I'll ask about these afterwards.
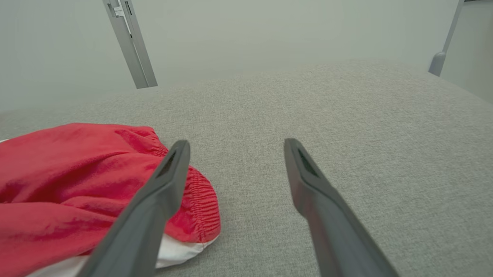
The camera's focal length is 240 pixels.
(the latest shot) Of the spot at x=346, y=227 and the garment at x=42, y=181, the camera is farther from the garment at x=42, y=181.
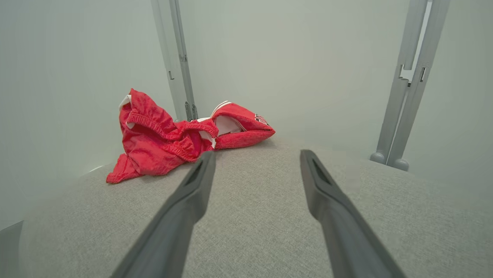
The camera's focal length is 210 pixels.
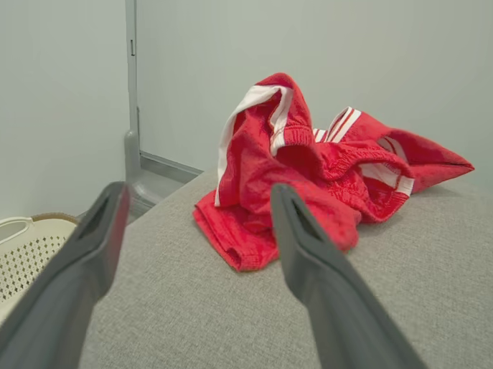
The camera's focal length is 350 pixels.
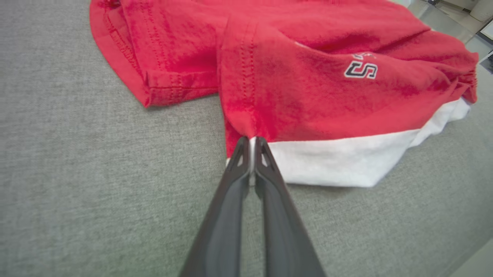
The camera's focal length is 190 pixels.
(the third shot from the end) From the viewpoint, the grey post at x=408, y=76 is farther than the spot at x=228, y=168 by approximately 15.1 cm.
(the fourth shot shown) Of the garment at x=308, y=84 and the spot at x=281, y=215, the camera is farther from the garment at x=308, y=84.
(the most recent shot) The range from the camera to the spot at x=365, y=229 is 11.3 cm.
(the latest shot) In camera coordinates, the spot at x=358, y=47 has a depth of 14.9 cm.
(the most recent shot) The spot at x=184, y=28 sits 13.0 cm from the camera.
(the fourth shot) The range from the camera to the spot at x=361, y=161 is 10.7 cm.
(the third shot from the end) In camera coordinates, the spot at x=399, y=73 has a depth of 55.2 cm.
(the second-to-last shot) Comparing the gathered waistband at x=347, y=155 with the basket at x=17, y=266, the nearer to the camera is the gathered waistband.
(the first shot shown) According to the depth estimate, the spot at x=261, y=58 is 74.5 cm from the camera.
